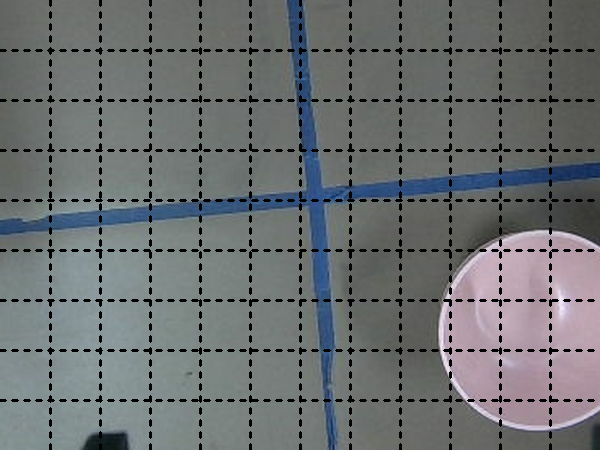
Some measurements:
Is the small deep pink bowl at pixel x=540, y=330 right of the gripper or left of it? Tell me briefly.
Right for the small deep pink bowl at pixel x=540, y=330.
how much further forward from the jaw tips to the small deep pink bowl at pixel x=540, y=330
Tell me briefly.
It's 326 millimetres.
